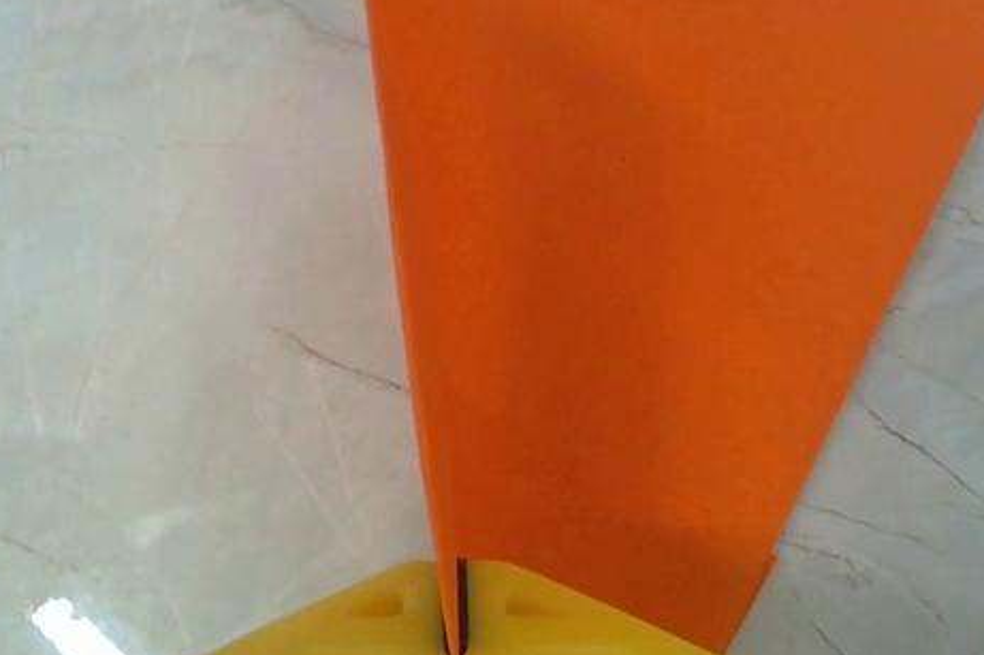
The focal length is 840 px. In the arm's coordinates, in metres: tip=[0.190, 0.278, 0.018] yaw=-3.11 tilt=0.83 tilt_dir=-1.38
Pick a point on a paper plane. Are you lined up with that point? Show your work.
Paper plane: pixel (669, 184)
Going straight down, the gripper lands at: (472, 608)
Gap right in the picture ≈ 0.029 m
Gap up in the picture ≈ 0.053 m
Picture right, in the arm's axes = (cos(yaw), sin(yaw)) = (cos(-3.11), sin(-3.11)) = (-1.000, -0.032)
Picture up, in the arm's axes = (-sin(yaw), cos(yaw)) = (0.032, -1.000)
Move = gap right × picture right + gap up × picture up = 0.029 × (-1.000, -0.032) + 0.053 × (0.032, -1.000) = (-0.027, -0.054) m
Target = tip + move = (0.190, 0.278) + (-0.027, -0.054) = (0.163, 0.224) m
Length of the move = √((-0.027)² + (-0.054)²) = 0.060 m
Lined up (within 0.02 m)? 0.060 ≥ 0.02, so no
